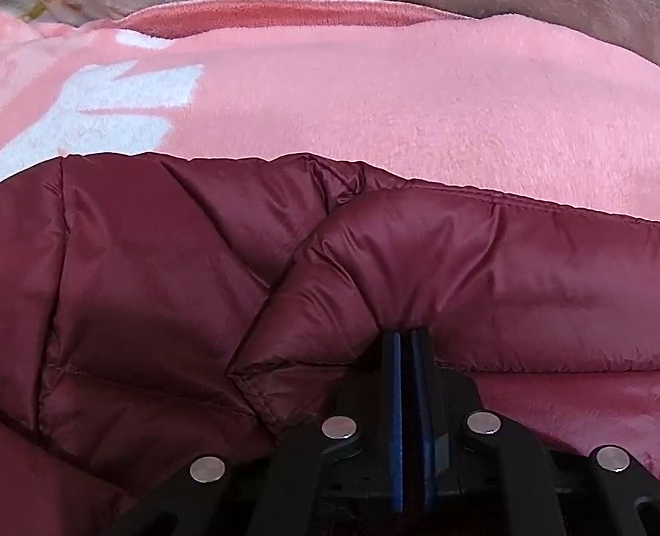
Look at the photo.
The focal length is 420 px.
point-to-point distance the surface at column 371, row 116–the dark red quilted puffer jacket at column 75, row 302 (mm): 121
point-to-point distance the pink blanket at column 426, row 110–the surface at column 558, row 255 (mm): 79
point-to-point distance the surface at column 453, row 241–the surface at column 555, row 340 (mm): 39
point-to-point distance the surface at column 263, row 232–the surface at column 568, row 102 (mm): 140
